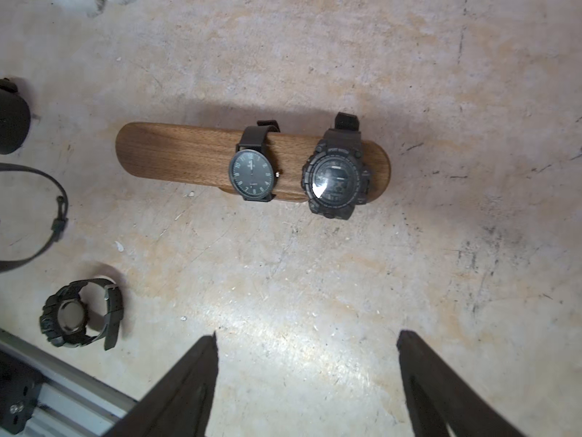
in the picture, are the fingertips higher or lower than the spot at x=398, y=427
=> The fingertips are higher in the picture.
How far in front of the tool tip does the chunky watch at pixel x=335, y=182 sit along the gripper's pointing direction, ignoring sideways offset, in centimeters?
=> Estimated 11.3 cm.
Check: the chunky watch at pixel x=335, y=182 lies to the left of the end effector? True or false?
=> false
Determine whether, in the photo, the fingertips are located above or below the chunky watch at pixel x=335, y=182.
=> In the photo, the fingertips are below the chunky watch at pixel x=335, y=182.
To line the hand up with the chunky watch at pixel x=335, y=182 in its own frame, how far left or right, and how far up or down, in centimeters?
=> It's 2.2 cm to the right and 2.6 cm up in the gripper's frame.
